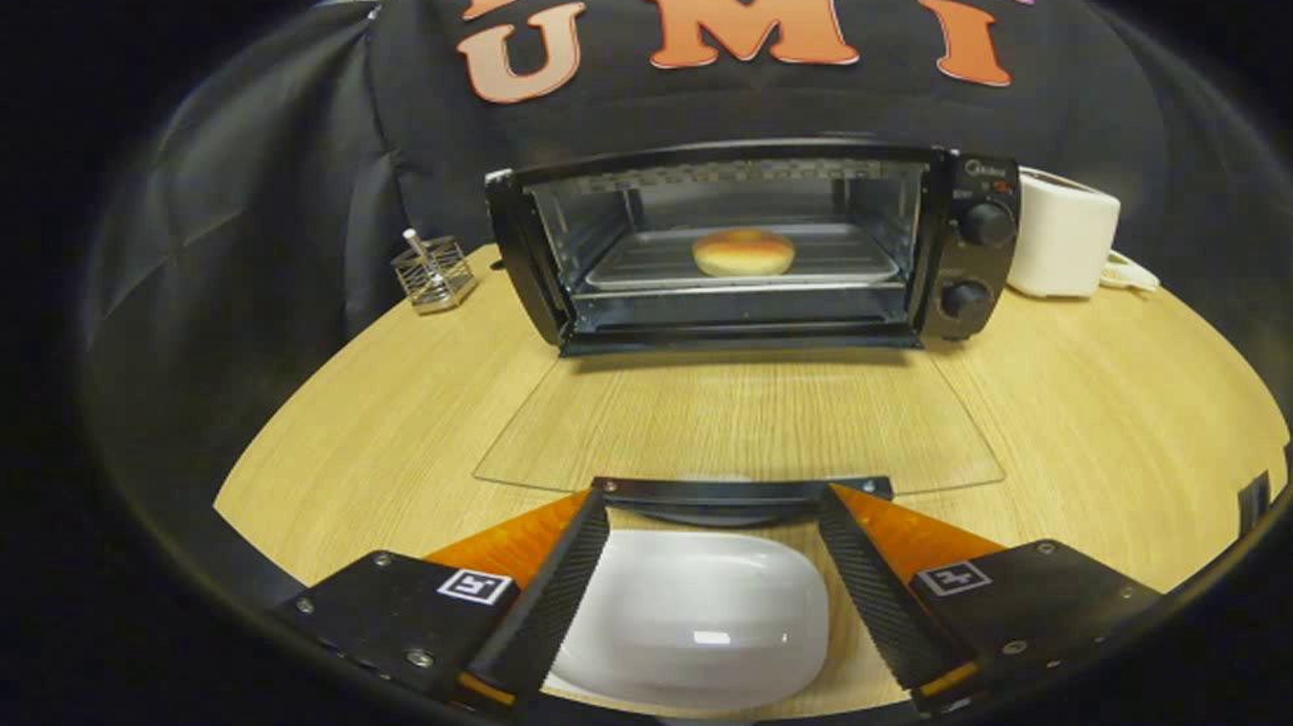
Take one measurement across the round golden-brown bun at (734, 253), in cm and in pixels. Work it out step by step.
Real span: about 8.0 cm
Opposite edges: (691, 253), (794, 253)
Apparent span = 794 - 691 = 103 px
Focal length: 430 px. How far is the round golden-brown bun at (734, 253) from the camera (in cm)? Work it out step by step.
Depth = focal length * real span / apparent span = 430 * 8.0 / 103 = 33.4 cm
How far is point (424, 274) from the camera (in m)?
0.519
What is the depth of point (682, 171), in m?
0.259
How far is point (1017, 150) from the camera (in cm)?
58.2
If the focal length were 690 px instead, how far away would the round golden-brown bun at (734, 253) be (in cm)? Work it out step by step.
Depth = focal length * real span / apparent span = 690 * 8.0 / 103 = 53.6 cm
